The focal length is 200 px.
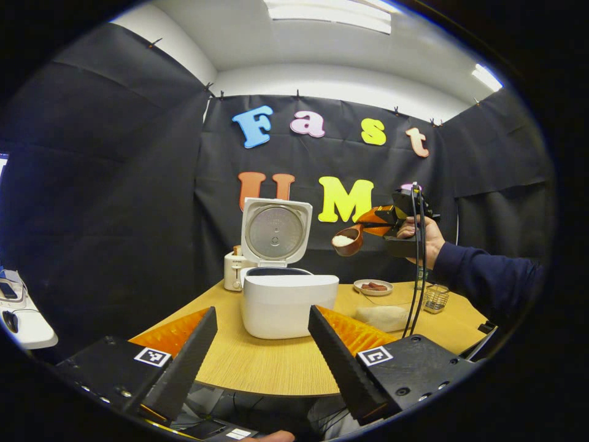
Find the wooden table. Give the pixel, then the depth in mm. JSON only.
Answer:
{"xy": [270, 368], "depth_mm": 268}

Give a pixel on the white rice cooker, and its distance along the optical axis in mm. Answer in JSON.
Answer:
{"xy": [288, 298], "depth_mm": 367}

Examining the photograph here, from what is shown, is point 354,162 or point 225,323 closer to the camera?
point 225,323

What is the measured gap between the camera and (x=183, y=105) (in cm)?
78.7

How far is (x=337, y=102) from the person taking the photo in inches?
45.49

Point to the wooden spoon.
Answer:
(346, 239)

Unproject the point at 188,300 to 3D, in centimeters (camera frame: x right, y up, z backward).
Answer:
(-59.7, -52.4, -91.9)

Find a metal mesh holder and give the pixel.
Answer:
(435, 298)

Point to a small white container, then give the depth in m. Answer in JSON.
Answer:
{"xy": [232, 270], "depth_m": 0.691}

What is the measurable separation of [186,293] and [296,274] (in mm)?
733

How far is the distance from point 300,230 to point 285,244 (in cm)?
7.3

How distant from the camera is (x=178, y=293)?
0.854 m

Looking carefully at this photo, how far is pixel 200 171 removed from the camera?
99.6cm

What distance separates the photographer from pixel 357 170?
110.9 centimetres

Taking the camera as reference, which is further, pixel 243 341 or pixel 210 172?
pixel 210 172

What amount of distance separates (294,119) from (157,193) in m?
0.975

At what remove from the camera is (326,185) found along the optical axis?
1.105m

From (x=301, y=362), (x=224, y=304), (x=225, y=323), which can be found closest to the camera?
(x=301, y=362)

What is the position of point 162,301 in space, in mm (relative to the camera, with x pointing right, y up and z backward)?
(-649, -469, -747)

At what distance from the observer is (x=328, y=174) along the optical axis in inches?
43.62

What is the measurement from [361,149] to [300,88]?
72.0 centimetres

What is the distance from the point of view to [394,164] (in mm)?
1098
